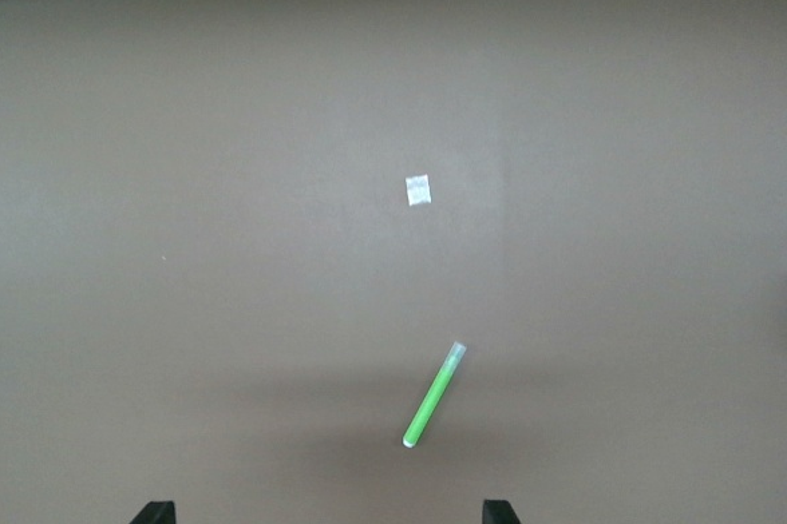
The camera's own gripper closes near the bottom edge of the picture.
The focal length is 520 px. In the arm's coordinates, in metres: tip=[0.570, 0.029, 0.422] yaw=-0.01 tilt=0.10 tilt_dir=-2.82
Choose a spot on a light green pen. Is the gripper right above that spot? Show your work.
Light green pen: at (431, 396)
Spot straight below the gripper: (391, 324)
Offset right in the image ~ 0.044 m
Offset up in the image ~ -0.079 m
Image right, in the arm's axes = (cos(yaw), sin(yaw)) = (cos(-0.01), sin(-0.01)) = (1.000, -0.010)
Image up, in the arm's axes = (-sin(yaw), cos(yaw)) = (0.010, 1.000)
Move = offset right * image right + offset up * image up = 0.044 * (1.000, -0.010) + (-0.079) * (0.010, 1.000) = (0.043, -0.079) m
New position = tip + move = (0.570, 0.029) + (0.043, -0.079) = (0.613, -0.050) m
Distance to move = sqrt(0.043**2 + (-0.079)**2) = 0.090 m
Lined up (within 0.02 m)? 0.090 >= 0.02, so no
